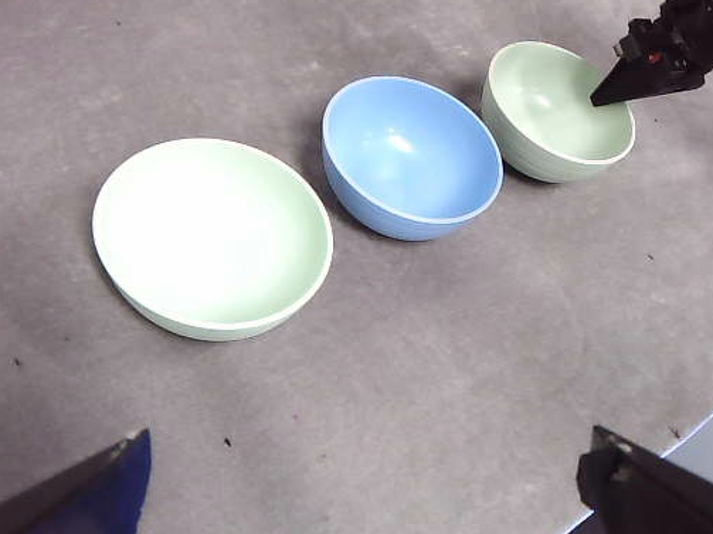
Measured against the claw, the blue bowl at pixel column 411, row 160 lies right.
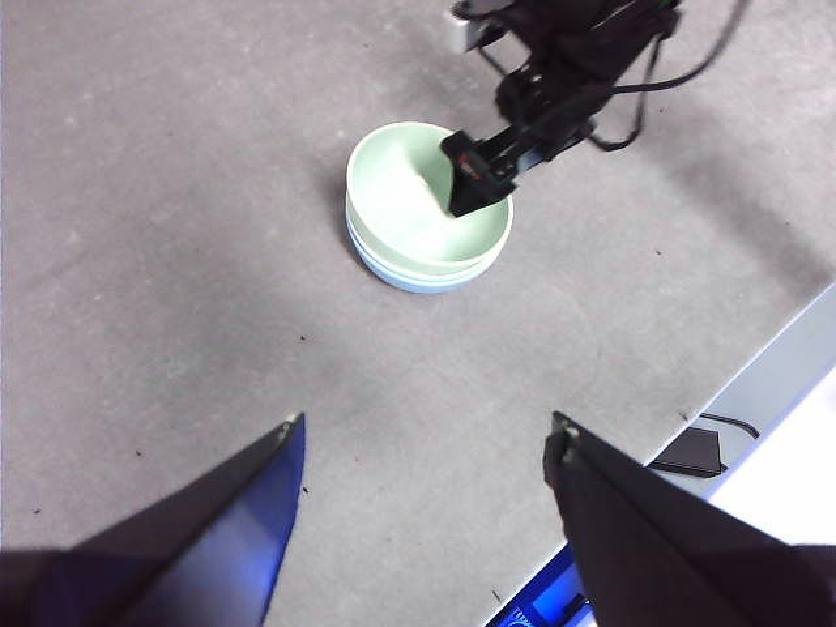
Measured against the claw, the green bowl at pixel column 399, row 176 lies left.
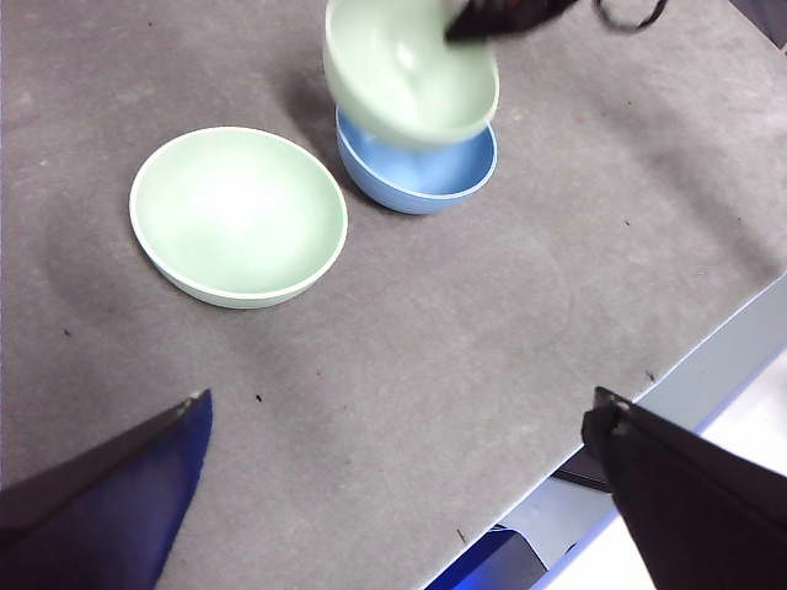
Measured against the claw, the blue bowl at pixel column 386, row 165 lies left.
